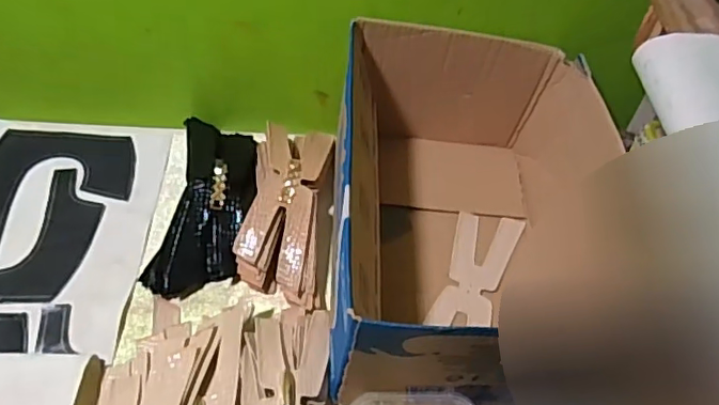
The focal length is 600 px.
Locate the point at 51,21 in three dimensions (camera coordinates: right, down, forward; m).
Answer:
(-0.340, -0.200, 0.683)

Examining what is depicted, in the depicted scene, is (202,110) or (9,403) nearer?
(9,403)

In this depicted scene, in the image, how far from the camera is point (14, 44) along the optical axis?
71.0 cm

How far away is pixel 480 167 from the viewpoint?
0.768m

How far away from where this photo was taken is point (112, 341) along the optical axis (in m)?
0.623

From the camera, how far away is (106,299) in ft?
2.122

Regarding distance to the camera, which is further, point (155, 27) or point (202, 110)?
point (202, 110)

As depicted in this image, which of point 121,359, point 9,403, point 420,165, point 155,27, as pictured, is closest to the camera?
point 9,403

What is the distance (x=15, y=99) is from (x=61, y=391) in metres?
0.403

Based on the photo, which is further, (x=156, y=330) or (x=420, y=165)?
(x=420, y=165)

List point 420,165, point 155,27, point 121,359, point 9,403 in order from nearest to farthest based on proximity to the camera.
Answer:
point 9,403, point 121,359, point 155,27, point 420,165

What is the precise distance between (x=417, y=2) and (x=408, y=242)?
264 mm

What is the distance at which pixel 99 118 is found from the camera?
78.9 centimetres

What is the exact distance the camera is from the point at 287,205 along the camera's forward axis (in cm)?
66.0

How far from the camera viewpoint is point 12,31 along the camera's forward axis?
0.696m

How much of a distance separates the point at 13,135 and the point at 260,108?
30.9cm

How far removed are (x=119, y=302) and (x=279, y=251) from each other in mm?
174

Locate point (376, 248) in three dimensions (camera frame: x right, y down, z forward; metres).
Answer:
(0.017, 0.045, 0.585)

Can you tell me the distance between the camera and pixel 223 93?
2.517 ft

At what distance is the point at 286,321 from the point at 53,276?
10.23 inches

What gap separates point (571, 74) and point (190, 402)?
524 mm

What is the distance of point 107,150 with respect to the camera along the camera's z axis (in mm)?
772

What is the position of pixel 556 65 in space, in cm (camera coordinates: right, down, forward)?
(22.5, -15.7, 67.4)
